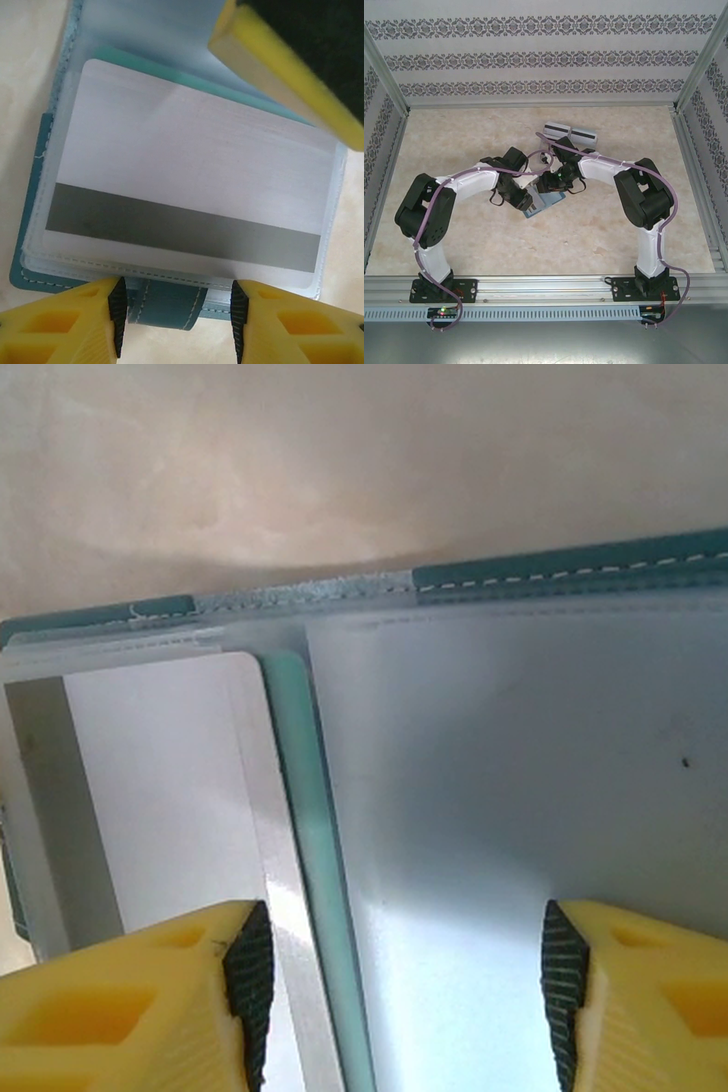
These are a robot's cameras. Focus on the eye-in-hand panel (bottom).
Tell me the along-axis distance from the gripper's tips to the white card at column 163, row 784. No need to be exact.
1 inch in the pointing direction.
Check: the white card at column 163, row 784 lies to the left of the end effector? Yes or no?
Yes
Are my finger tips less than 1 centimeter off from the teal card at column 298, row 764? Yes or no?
No
